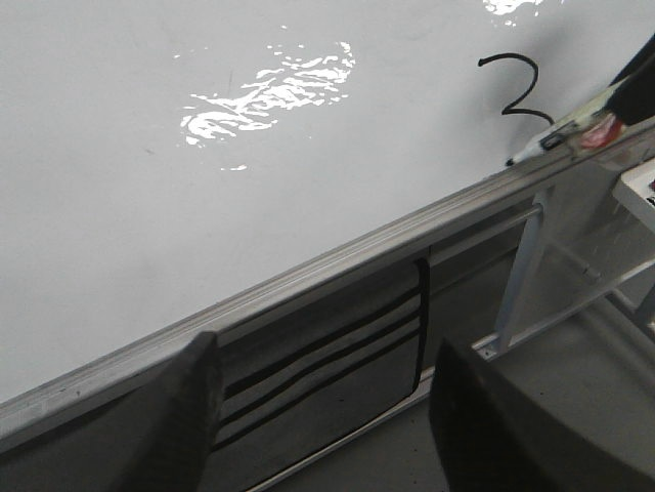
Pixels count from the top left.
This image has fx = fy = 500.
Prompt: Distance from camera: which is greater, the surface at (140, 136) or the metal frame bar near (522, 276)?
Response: The metal frame bar near (522, 276).

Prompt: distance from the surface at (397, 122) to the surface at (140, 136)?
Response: 0.165 meters.

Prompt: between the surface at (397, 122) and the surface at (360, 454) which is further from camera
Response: The surface at (360, 454).

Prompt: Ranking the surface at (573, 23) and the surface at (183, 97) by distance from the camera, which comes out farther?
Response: The surface at (573, 23).

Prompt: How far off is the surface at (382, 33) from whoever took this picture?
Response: 0.329 meters.

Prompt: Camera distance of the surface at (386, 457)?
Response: 1.034 meters.

